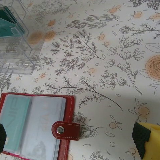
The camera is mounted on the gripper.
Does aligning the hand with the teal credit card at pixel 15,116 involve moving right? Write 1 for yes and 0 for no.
0
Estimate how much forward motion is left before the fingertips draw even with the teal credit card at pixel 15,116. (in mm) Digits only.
110
